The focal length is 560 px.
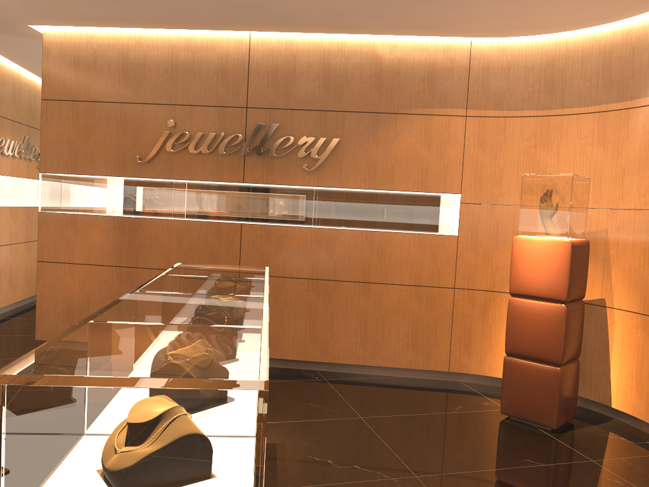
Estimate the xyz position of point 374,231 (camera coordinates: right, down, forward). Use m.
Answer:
(0.50, -0.12, 5.54)

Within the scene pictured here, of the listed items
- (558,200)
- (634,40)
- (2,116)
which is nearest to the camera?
(558,200)

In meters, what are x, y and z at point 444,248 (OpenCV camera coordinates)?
(1.17, 0.05, 5.48)

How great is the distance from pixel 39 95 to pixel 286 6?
17.5ft

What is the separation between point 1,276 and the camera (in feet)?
24.4

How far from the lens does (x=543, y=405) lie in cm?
437

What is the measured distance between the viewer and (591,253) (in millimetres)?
4900

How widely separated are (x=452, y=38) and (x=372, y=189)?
1.62m

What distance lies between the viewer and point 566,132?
16.6 ft

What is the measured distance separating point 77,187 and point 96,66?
1.24m

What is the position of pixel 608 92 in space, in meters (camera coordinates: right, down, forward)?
(2.42, -1.28, 4.79)

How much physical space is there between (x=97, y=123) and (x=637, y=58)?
16.4ft

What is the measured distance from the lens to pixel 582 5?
435 centimetres

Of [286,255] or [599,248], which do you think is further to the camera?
[286,255]

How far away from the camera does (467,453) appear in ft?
12.7

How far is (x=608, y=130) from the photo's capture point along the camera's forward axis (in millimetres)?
4796

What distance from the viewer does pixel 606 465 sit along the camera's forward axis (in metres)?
3.82

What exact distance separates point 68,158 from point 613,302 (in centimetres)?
534

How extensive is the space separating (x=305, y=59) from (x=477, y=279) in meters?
2.73

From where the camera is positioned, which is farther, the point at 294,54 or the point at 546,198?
the point at 294,54

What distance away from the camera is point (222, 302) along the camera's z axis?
227 centimetres

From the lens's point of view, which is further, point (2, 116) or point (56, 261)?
point (2, 116)

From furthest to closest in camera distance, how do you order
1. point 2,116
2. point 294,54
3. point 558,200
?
point 2,116 > point 294,54 > point 558,200
